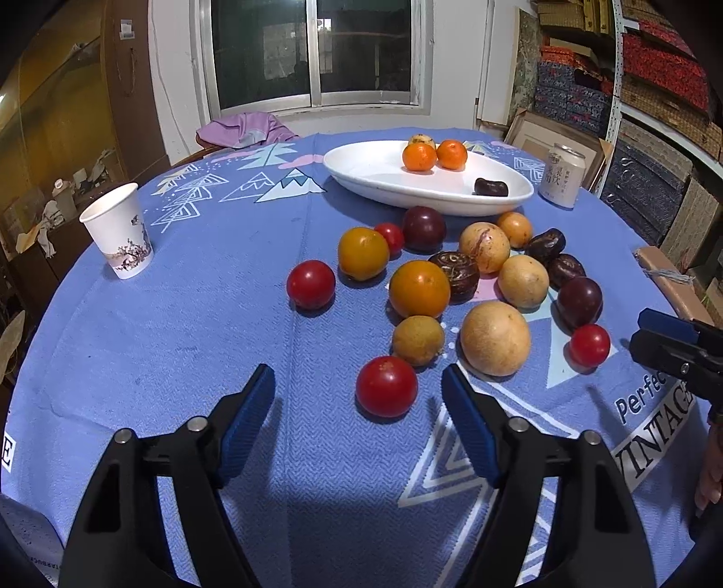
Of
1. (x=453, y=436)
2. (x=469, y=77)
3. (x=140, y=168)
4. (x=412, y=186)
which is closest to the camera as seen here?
(x=453, y=436)

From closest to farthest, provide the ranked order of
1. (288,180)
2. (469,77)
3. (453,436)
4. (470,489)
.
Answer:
(470,489), (453,436), (288,180), (469,77)

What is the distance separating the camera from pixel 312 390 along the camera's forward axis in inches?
5.68

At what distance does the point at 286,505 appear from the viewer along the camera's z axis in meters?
0.098

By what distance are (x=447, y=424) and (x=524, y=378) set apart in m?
0.059

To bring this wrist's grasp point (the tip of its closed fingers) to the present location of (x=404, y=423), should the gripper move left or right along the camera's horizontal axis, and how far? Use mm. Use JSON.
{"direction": "right", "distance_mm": 24}

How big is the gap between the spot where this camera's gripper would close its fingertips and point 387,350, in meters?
0.037

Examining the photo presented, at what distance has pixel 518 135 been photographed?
1.152m

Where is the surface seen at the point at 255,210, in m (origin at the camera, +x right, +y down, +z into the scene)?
(-0.117, -0.101, 0.297)

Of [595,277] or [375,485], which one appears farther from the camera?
[595,277]

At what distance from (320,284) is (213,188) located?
32.1cm

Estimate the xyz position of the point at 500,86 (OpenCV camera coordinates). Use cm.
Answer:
(80.5, -118.2, 105.9)

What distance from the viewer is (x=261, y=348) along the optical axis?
0.537ft

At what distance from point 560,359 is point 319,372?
159 millimetres

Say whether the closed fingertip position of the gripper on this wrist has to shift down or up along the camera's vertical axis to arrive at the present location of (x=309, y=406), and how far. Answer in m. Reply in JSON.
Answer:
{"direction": "down", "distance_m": 0.022}

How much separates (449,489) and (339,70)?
1.593 metres

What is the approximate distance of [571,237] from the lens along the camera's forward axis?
258 millimetres

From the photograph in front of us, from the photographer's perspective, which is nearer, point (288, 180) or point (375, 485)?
point (375, 485)

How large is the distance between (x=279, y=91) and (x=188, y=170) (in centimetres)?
104.8

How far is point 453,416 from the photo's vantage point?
0.325 feet

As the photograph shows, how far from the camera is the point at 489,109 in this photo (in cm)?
117.4

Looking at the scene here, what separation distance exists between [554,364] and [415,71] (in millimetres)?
1591

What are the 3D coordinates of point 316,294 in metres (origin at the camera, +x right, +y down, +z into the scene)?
(-0.025, -0.002, 0.171)

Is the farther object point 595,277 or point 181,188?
point 181,188

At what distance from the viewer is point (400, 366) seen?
12.6 cm

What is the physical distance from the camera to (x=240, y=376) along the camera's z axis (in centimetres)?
14.9

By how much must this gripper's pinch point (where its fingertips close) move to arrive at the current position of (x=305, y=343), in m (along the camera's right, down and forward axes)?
(-0.031, -0.007, 0.036)
